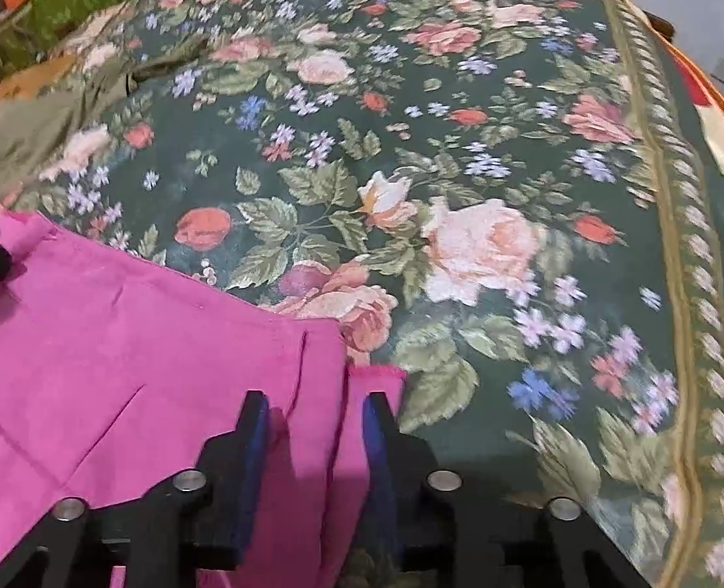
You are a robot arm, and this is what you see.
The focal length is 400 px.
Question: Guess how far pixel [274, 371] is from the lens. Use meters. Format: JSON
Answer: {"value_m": 0.142}

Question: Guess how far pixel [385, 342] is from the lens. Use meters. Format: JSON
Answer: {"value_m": 0.166}

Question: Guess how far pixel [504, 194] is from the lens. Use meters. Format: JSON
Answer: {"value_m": 0.187}

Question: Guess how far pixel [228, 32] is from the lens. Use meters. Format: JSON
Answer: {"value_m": 0.408}

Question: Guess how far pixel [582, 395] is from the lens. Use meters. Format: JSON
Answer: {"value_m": 0.128}

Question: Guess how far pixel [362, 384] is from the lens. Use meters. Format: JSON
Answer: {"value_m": 0.148}

